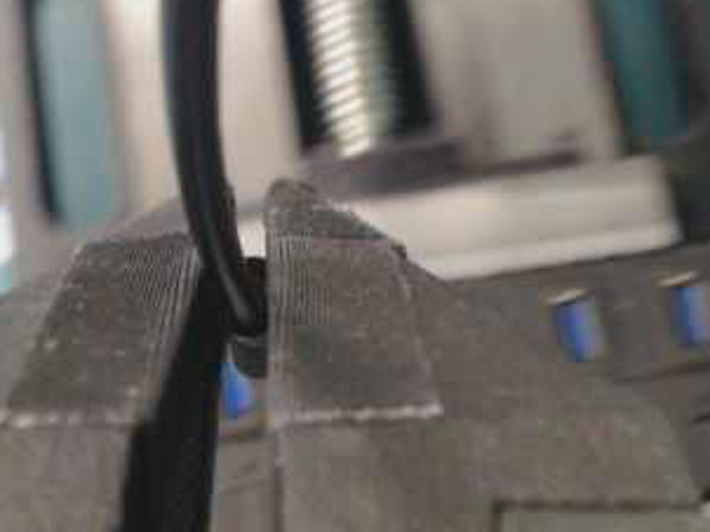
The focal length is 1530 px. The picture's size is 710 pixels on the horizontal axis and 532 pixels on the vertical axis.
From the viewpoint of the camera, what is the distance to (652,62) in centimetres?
34.6

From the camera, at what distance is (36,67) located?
13.52 inches

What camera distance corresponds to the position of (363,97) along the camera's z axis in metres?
0.30

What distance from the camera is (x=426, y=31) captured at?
320 millimetres

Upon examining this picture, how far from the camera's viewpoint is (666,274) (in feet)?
0.92

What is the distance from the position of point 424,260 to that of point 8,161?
4.14 inches

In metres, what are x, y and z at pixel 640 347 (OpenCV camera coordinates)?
(0.051, 0.014, 0.276)

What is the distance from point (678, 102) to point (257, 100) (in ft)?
0.32

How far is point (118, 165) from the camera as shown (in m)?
0.33

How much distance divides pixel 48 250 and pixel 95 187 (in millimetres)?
22

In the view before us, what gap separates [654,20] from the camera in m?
0.35

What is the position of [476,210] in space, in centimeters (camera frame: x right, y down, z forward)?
(2.2, -1.0, 28.2)

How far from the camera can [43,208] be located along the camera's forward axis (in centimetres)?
33.0

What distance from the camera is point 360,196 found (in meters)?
0.29

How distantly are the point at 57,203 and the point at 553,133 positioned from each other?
111 millimetres

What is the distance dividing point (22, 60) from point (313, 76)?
6.6cm

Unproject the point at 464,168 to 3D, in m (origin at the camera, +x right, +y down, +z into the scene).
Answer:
(0.021, -0.018, 0.290)
